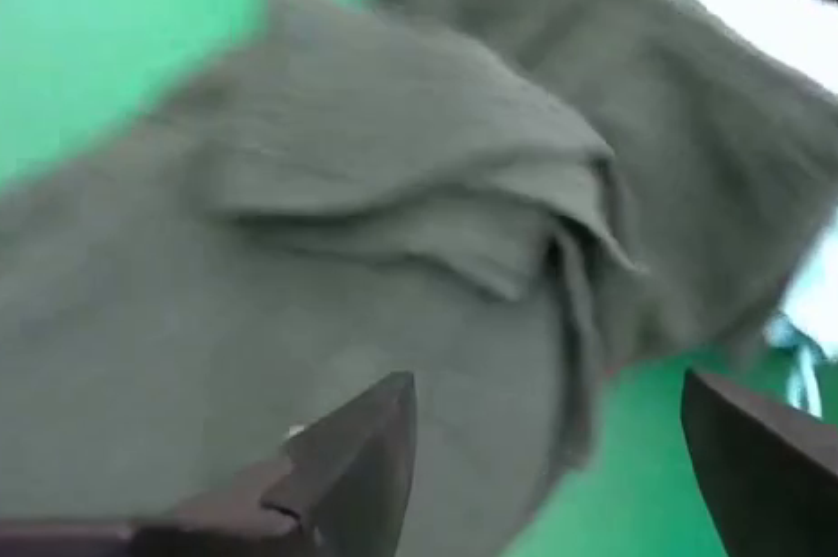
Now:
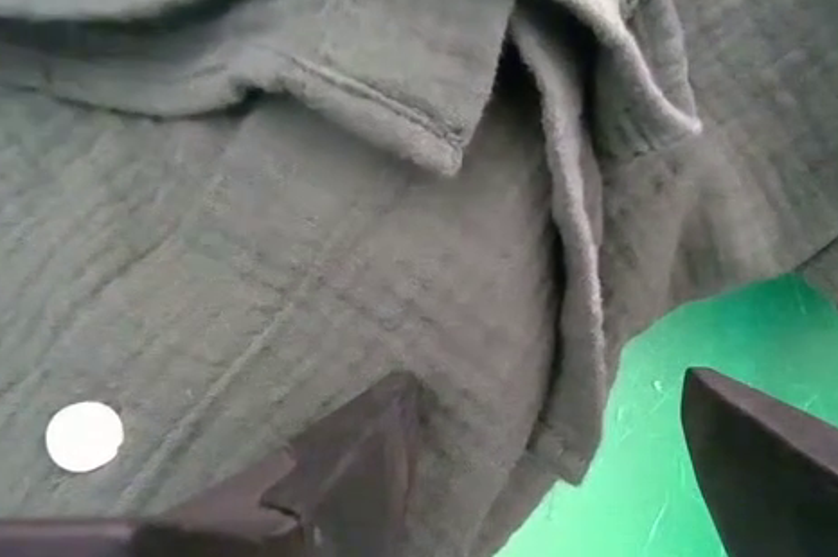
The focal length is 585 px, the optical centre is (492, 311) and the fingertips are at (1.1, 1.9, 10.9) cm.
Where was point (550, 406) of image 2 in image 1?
[568, 429]
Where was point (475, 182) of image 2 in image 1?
[526, 303]
